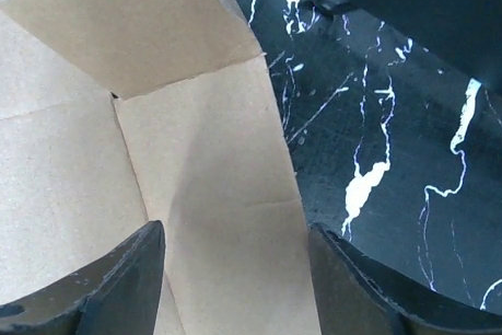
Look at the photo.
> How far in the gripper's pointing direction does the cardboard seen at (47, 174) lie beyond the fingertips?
approximately 23 millimeters
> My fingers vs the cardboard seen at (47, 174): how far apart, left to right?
71 millimeters to the left
